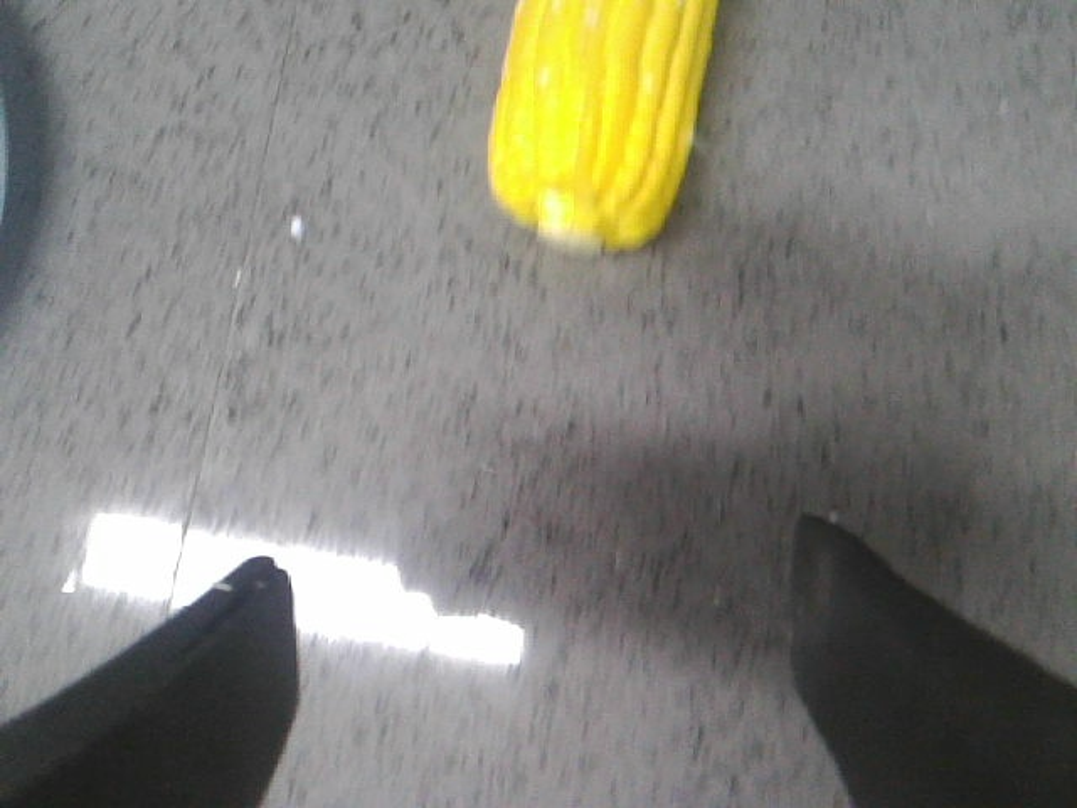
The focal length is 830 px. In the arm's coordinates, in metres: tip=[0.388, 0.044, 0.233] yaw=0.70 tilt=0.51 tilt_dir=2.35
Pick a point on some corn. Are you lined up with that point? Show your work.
Corn: pixel (596, 105)
Going straight down, the gripper lands at: (570, 560)
Error right in the picture ≈ 0.010 m
Error up in the picture ≈ 0.110 m
Picture right, in the arm's axes = (cos(yaw), sin(yaw)) = (cos(0.70), sin(0.70)) = (0.765, 0.644)
Picture up, in the arm's axes = (-sin(yaw), cos(yaw)) = (-0.644, 0.765)
Move = error right × picture right + error up × picture up = 0.010 × (0.765, 0.644) + 0.110 × (-0.644, 0.765) = (-0.063, 0.091) m
Goal = tip + move = (0.388, 0.044) + (-0.063, 0.091) = (0.325, 0.135) m
Distance to move = √((-0.063)² + 0.091²) = 0.111 m
Lined up (within 0.02 m)? 0.111 ≥ 0.02, so no
